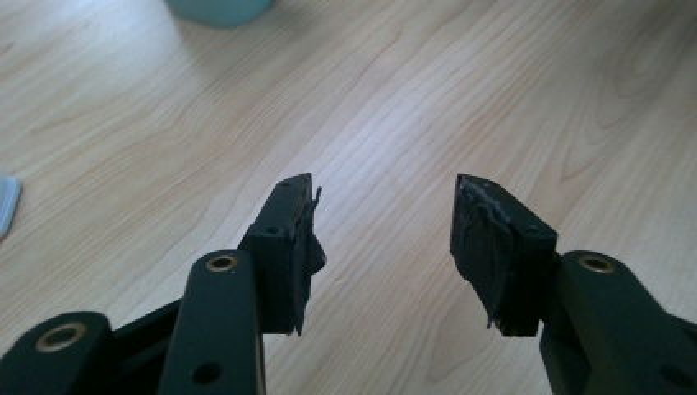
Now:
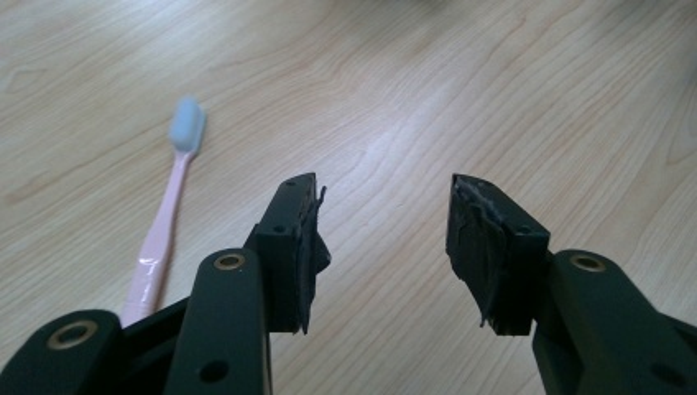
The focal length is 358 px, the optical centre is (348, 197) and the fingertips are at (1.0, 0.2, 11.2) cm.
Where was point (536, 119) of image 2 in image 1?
[412, 144]
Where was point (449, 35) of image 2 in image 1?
[313, 60]
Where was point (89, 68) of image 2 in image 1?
out of view
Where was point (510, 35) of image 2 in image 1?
[383, 52]
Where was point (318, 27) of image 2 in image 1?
[162, 69]
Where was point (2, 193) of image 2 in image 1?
out of view
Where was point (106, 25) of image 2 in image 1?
out of view
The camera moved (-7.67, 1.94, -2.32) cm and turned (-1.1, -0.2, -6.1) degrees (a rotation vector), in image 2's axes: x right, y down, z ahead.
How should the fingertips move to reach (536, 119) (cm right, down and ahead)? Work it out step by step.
Same point in image 1: (412, 144)
Lens distortion: small
Corrected for the turn = (412, 144) rotated by (1.1, 0.2, 6.1) degrees = (419, 144)
Parallax in x = 419 - 536 = -117 px
Pixels from centre = 419 - 348 = 71 px
Depth = (focal length * move right - pixels from centre * move ahead) / parallax = (358 * (-7.67) - 71 * (-2.32)) / (-117) = (-2745.86 - (-164.72)) / (-117) = -2581.14 / (-117) = 22.1 cm
Right of the camera = (x - centre x) * depth / focal length = (536 - 348) * 22.1 / 358 = 11.6 cm
Down from the camera = (y - centre y) * depth / focal length = (119 - 197) * 22.1 / 358 = -4.8 cm
From the fingertips = (right, down, depth) - fingertips = (11.6, -4.8, 22.1) - (1.0, 0.2, 11.2) = (10.6, -5.0, 10.9) cm
Is that point where the fingertips would close? no
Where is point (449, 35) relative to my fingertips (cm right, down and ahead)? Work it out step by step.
Same point in image 1: (313, 60)
Lens distortion: small
Corrected for the turn = (313, 60) rotated by (1.1, 0.2, 6.1) degrees = (329, 49)
Parallax in x = 329 - 449 = -120 px
Pixels from centre = 329 - 348 = -19 px
Depth = (focal length * move right - pixels from centre * move ahead) / parallax = (358 * (-7.67) - (-19) * (-2.32)) / (-120) = (-2745.86 - 44.08) / (-120) = -2789.94 / (-120) = 23.2 cm
Right of the camera = (x - centre x) * depth / focal length = (449 - 348) * 23.2 / 358 = 6.5 cm
Down from the camera = (y - centre y) * depth / focal length = (35 - 197) * 23.2 / 358 = -10.5 cm
From the fingertips = (right, down, depth) - fingertips = (6.5, -10.5, 23.2) - (1.0, 0.2, 11.2) = (5.5, -10.7, 12.0) cm
Is that point where the fingertips would close? no
